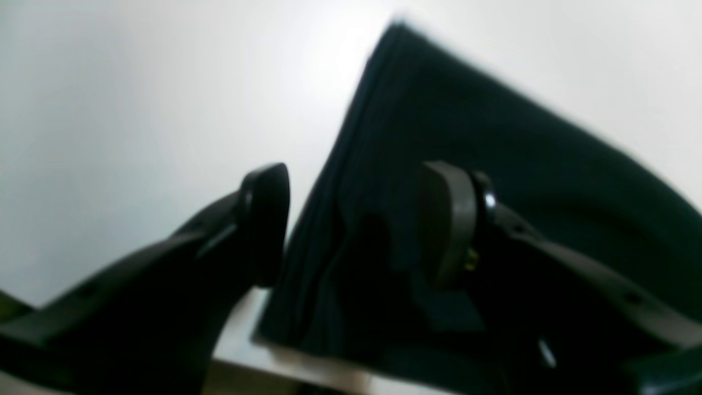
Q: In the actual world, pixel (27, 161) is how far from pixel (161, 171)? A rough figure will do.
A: 5cm
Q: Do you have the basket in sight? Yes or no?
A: No
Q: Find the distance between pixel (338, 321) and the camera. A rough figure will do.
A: 15cm
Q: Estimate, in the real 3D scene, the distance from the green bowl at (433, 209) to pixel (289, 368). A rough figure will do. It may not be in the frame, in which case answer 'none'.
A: none
